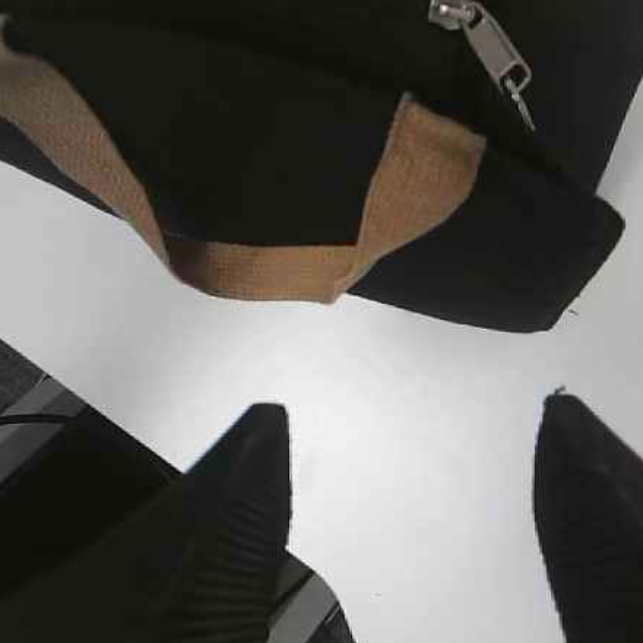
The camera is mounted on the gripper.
How far is the zipper from the tool's pointing line, up or down, in the wrist camera image? Tell me briefly. Estimate: 68 millimeters up.
Before approaching the bag at <310, 141>, how far must I move horizontally and vertically to be lined up? Tell me briefly. Approximately 24 millimeters left and 37 millimeters up.
Question for the scene: gripper goes 160 millimeters ahead in its facing direction — is the bag at <310, 141> still beyond it? True or false? False
Is the zipper left or right of the gripper, and by how much? Tell me briefly. Roughly 9 millimeters right.
Distance the end effector must still advance to draw even with the zipper? Tell me briefly. Looks like 54 millimeters.
